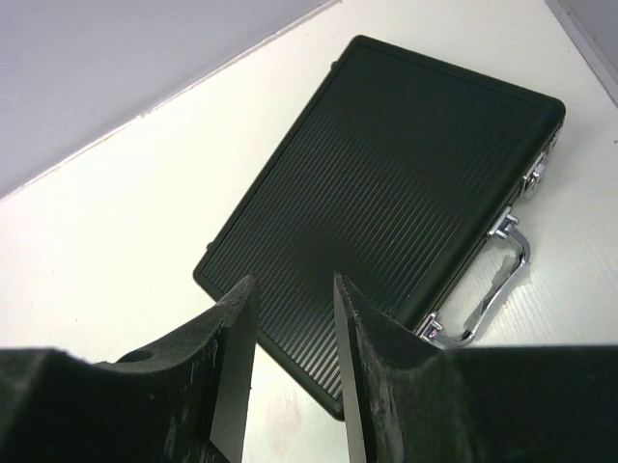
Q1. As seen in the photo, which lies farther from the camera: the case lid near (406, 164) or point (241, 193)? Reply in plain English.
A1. Point (241, 193) sits farther back.

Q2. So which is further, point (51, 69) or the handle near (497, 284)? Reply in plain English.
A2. Point (51, 69) is deeper.

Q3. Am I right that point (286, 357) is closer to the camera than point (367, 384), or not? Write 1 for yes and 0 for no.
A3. 0

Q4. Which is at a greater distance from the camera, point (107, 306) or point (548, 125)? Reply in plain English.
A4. Point (107, 306), it's more distant.

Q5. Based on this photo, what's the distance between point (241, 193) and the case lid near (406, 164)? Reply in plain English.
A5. Close to 21.7 cm.

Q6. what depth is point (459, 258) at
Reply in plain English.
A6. The depth is 28.5 cm.

